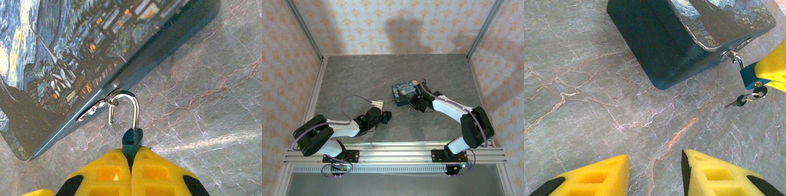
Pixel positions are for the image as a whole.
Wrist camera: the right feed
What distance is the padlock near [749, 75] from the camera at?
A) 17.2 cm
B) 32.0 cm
A
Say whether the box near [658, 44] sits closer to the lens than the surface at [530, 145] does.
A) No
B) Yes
A
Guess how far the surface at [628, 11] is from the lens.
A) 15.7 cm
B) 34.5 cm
A
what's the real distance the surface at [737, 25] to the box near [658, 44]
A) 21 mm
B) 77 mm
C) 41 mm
B
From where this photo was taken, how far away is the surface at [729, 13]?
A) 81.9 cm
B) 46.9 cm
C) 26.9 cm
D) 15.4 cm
D
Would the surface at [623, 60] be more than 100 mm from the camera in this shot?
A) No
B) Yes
B
